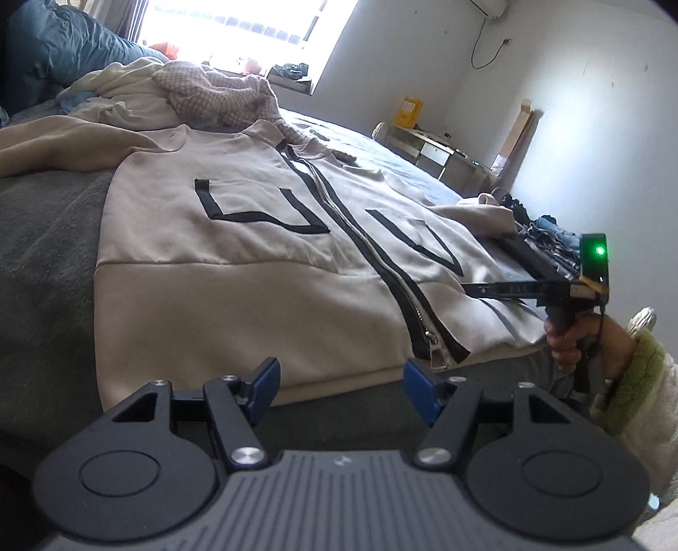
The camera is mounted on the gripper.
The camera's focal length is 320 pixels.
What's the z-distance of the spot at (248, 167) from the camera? 39.4 cm
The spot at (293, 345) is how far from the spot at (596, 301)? 30.9 cm
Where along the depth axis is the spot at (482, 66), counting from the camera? 207.3 cm
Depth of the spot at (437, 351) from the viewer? 25.1 cm
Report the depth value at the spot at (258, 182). 35.2 cm
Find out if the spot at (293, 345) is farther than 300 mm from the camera No
